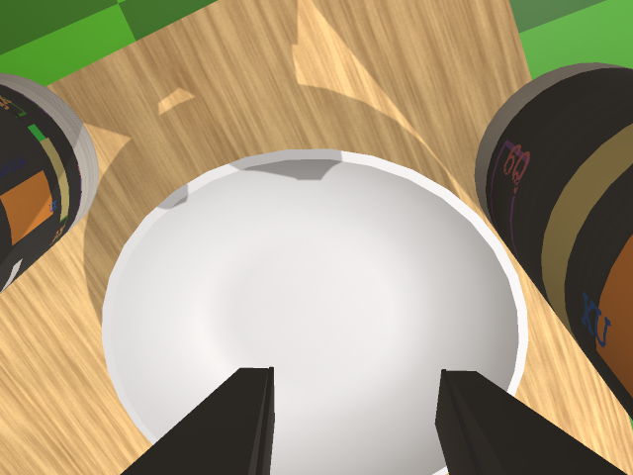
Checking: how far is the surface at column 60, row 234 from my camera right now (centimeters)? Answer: 17.6 centimeters
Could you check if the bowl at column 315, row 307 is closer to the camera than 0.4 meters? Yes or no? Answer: Yes
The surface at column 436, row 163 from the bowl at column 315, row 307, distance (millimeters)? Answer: 67 millimeters
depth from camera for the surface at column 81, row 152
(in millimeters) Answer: 180 millimeters
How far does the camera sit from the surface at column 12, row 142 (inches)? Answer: 5.8 inches
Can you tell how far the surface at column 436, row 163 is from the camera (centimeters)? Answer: 19.0 centimeters
